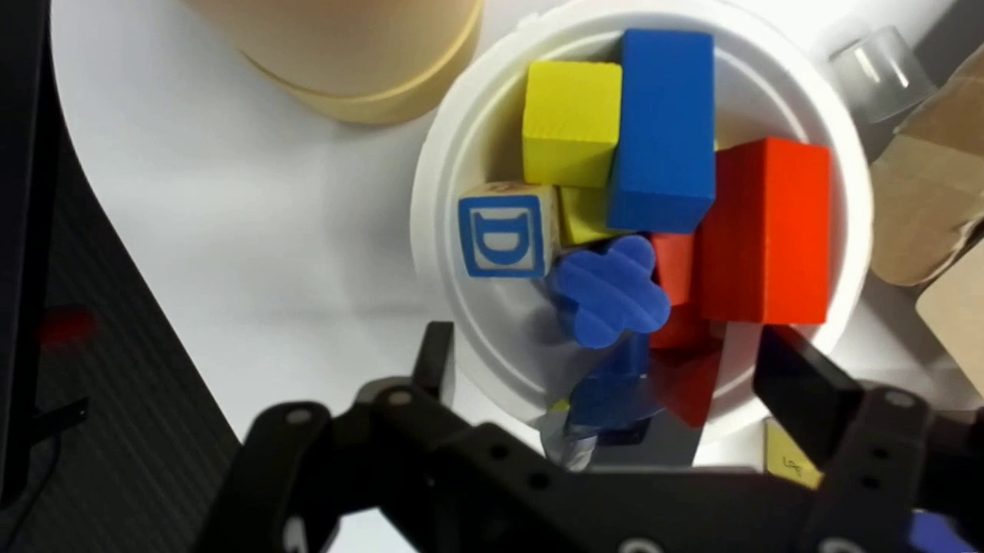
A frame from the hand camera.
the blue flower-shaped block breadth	1.3 inches
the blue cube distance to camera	6.7 inches
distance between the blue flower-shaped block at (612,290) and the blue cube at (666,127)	2.1 inches
